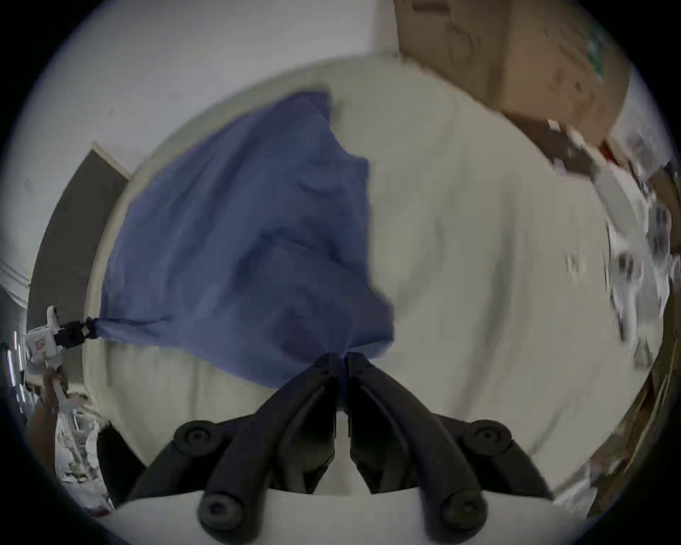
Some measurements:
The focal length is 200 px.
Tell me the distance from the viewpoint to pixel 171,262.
Approx. 17 centimeters.
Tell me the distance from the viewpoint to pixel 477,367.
Approx. 11 centimeters.
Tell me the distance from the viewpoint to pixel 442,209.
Approx. 15 centimeters.
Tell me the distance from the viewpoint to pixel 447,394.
Approx. 11 centimeters.
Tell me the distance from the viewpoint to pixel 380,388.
Approx. 7 centimeters.
